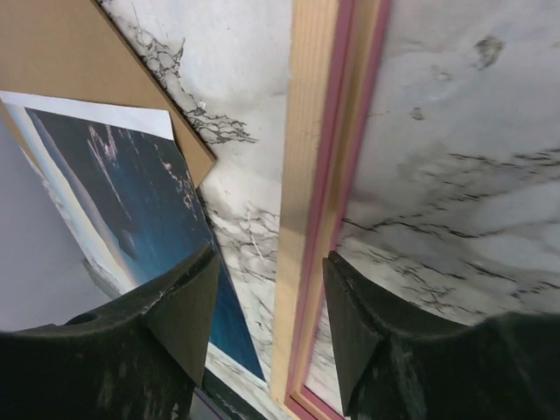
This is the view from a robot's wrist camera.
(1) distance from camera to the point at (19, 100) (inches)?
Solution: 15.2 in
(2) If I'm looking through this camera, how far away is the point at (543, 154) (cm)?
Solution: 9.3 cm
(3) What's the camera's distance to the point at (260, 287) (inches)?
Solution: 9.6 in
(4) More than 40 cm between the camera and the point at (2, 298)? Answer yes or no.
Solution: yes
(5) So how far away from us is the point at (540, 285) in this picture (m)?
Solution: 0.112 m
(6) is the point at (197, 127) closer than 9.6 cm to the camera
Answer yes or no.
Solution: no
